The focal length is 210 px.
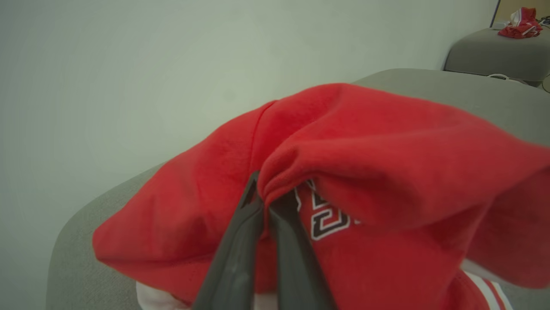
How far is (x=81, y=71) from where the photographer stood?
27.8 centimetres

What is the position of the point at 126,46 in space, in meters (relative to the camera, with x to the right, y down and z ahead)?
(-0.215, -0.181, 0.294)

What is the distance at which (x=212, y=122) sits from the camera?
0.42 metres

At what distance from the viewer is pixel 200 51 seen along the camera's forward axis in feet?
1.15

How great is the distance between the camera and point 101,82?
0.30 m

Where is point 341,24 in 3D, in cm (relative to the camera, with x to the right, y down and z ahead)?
(15.2, -34.3, 48.2)

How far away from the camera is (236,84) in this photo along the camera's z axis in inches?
16.32

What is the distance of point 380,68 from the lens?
63.0 centimetres

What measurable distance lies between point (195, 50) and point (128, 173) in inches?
9.72

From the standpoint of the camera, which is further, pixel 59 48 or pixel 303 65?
pixel 303 65

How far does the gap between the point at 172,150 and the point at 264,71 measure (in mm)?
242

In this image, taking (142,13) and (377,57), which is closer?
(142,13)

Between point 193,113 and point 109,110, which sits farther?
point 193,113

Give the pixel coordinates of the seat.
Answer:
[72,258]

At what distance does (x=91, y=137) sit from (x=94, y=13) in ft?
0.56

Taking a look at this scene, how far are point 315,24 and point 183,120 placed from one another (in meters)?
0.34

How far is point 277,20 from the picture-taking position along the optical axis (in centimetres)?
40.0

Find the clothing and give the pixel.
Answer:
[343,142]

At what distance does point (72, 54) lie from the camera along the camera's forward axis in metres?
0.26
